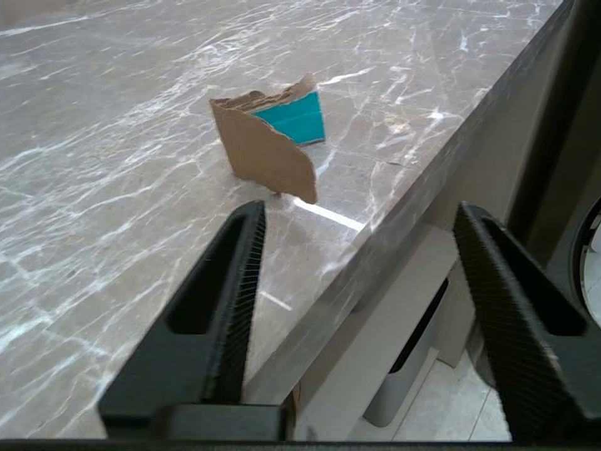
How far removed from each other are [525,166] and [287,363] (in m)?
0.529

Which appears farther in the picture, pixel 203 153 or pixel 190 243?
pixel 203 153

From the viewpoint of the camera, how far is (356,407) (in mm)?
556

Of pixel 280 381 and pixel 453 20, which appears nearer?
pixel 280 381

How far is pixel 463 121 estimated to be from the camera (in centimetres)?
24.0

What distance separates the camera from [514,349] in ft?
0.266

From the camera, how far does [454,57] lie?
31.1 centimetres

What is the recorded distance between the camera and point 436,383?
1002 mm

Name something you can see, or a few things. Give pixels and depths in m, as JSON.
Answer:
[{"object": "cardboard scrap", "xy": [270, 145], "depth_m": 0.178}]

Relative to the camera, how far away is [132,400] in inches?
2.58

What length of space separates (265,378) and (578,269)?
63.2 cm

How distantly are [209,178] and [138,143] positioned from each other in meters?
0.073

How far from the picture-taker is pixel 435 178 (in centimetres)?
23.4

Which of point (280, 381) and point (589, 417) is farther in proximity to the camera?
point (280, 381)

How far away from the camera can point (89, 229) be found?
211mm

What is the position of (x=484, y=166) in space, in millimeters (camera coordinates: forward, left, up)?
(586, -274, 88)

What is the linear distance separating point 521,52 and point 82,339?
340 millimetres

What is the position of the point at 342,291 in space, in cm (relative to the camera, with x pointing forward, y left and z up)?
(17.7, -1.9, -2.9)
